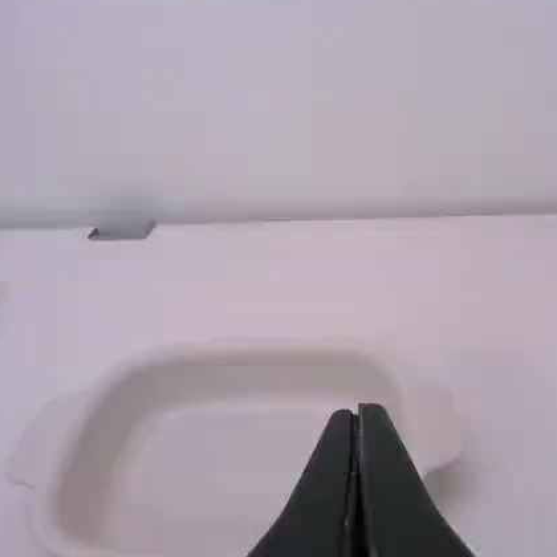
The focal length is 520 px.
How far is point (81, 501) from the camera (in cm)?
26.8
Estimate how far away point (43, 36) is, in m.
0.502
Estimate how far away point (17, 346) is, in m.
0.404
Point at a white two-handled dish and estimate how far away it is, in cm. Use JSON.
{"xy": [178, 458], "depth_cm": 31.3}
